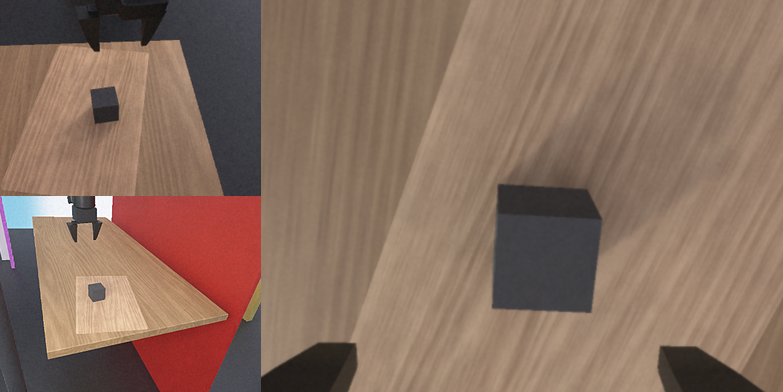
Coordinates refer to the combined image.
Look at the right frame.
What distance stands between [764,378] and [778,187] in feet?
0.408

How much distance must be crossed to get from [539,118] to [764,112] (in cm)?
12.2

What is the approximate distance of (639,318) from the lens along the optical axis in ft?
1.186

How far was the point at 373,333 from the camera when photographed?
357 millimetres

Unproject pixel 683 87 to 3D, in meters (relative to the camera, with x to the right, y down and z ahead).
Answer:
(0.086, -0.058, 0.321)

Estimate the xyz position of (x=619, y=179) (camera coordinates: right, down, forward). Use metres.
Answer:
(0.054, -0.009, 0.335)

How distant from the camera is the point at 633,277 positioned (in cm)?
35.3

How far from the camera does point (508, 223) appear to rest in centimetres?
28.7

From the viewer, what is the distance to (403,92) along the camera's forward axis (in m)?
0.316

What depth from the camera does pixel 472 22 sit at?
0.307 m

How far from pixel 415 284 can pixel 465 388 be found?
7.4 centimetres

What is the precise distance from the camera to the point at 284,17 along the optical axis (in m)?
0.303

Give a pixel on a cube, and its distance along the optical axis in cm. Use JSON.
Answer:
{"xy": [544, 249], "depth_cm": 29.2}

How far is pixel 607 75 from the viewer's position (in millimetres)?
317
